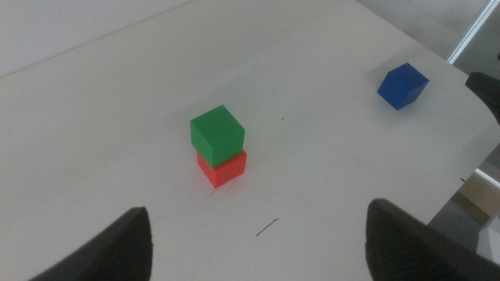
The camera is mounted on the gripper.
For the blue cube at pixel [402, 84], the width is 7.2 centimeters.
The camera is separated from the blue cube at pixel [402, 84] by 59.7 centimeters.
